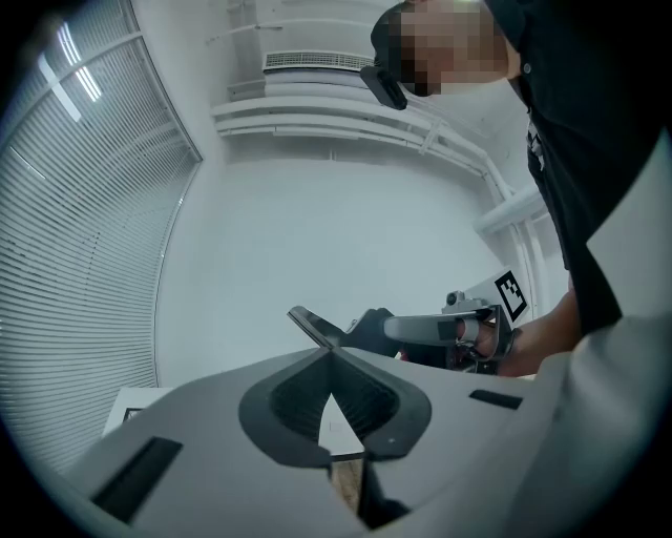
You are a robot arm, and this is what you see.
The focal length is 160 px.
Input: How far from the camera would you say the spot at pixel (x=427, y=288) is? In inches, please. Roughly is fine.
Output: About 45 in.
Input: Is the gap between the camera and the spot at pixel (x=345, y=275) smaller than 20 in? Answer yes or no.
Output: no
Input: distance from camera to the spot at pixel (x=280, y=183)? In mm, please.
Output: About 1253 mm from the camera.
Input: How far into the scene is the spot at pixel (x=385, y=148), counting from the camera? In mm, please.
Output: I'd say 1530 mm.
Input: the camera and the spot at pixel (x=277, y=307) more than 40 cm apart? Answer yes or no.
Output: yes
